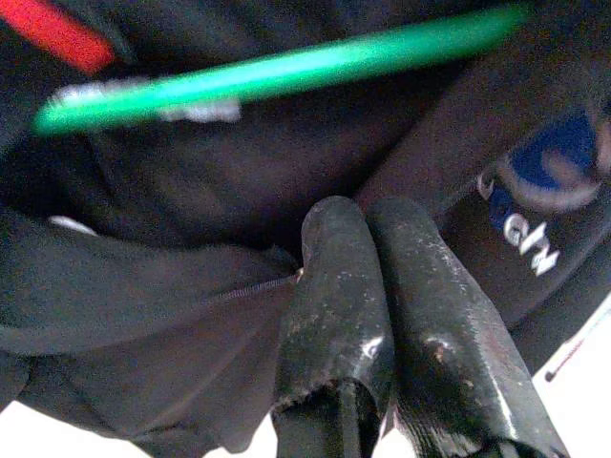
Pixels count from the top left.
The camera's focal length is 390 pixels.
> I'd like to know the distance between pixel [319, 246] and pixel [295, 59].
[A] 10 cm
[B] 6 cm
B
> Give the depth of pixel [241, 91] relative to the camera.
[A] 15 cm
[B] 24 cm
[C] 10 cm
C
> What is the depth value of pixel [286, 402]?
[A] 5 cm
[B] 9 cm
A
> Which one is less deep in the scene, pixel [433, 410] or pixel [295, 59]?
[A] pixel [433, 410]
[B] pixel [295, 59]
A
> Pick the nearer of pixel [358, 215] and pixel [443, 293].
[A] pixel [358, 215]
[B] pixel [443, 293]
B
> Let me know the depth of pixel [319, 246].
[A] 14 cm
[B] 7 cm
B
